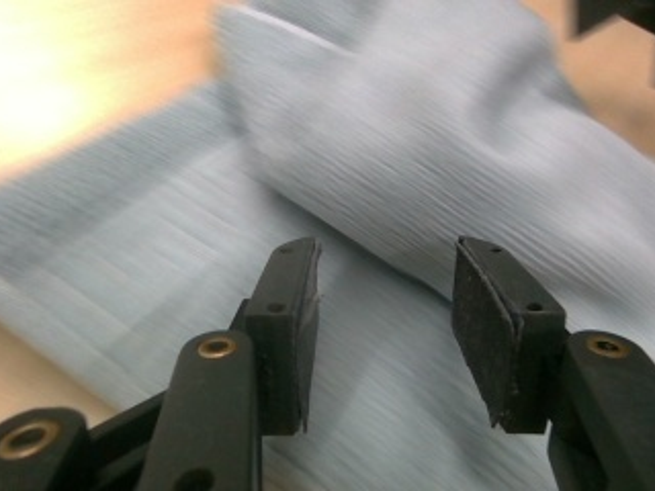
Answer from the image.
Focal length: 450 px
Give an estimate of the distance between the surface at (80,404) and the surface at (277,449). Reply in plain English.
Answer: Straight-line distance, the surface at (80,404) to the surface at (277,449): 59mm.
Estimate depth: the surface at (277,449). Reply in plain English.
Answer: The estimated depth of the surface at (277,449) from the camera is 109mm.
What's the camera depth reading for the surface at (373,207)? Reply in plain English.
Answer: From the lens, the surface at (373,207) is about 151mm away.
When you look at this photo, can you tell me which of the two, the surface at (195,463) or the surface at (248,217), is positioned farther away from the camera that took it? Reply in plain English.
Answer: Ranking the surface at (195,463) and the surface at (248,217) by depth, the farther comes out as the surface at (248,217).
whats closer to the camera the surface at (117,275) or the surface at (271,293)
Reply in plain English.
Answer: Of the surface at (117,275) and the surface at (271,293), nearest the camera position is the surface at (271,293).
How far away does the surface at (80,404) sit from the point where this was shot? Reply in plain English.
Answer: The camera is separated from the surface at (80,404) by 126mm.
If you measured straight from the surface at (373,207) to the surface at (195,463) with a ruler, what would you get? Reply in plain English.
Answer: The direct distance between the surface at (373,207) and the surface at (195,463) works out to 112mm.
